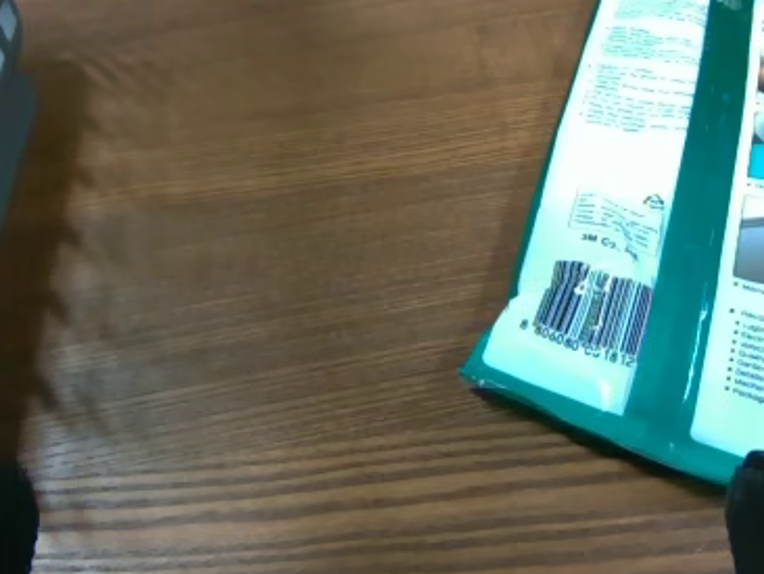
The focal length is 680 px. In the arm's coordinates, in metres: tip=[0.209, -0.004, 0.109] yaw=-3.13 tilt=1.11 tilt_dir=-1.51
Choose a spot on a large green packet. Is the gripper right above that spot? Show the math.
Large green packet: pixel (702, 332)
Going straight down, the gripper lands: below the picture
Offset right in the picture ≈ 0.097 m
Offset up in the picture ≈ 0.086 m
Picture right, in the arm's axes = (cos(yaw), sin(yaw)) = (cos(-3.13), sin(-3.13)) = (-1.000, -0.012)
Picture up, in the arm's axes = (-sin(yaw), cos(yaw)) = (0.012, -1.000)
Move = offset right · picture right + offset up · picture up = 0.097 · (-1.000, -0.012) + 0.086 · (0.012, -1.000) = (-0.096, -0.087) m
New position = tip + move = (0.209, -0.004) + (-0.096, -0.087) = (0.113, -0.091) m
Length of the move = √((-0.096)² + (-0.087)²) = 0.130 m
Lined up (within 0.02 m)? 0.130 ≥ 0.02, so no
